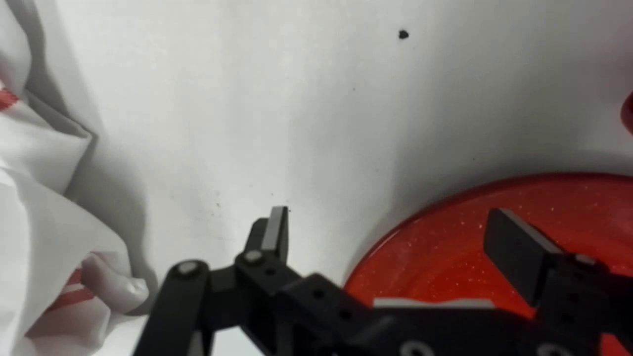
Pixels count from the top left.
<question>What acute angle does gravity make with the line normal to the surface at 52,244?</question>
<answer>63°</answer>
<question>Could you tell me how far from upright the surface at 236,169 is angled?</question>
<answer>90°</answer>
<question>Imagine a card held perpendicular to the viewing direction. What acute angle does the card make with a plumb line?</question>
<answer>66°</answer>
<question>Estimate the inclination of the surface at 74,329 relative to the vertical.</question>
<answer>11°</answer>
